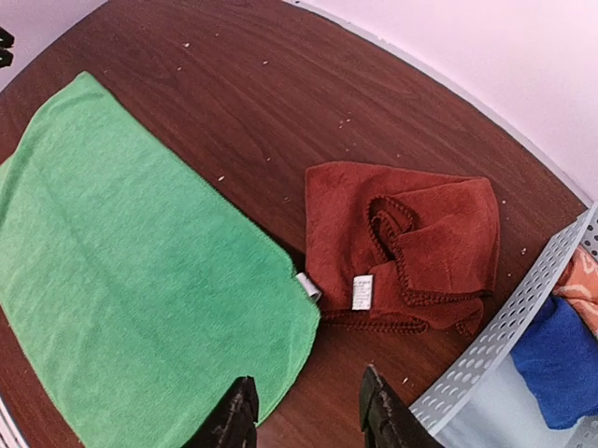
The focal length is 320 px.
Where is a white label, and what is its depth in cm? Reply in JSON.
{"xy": [362, 282], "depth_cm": 22.2}
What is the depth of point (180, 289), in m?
0.28
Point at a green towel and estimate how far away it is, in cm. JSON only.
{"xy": [146, 296], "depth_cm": 27.7}
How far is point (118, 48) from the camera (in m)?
0.42
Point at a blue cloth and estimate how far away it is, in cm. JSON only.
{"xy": [555, 354], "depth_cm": 19.7}
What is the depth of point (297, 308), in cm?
27.2
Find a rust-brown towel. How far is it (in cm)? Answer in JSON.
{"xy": [404, 249], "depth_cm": 22.6}
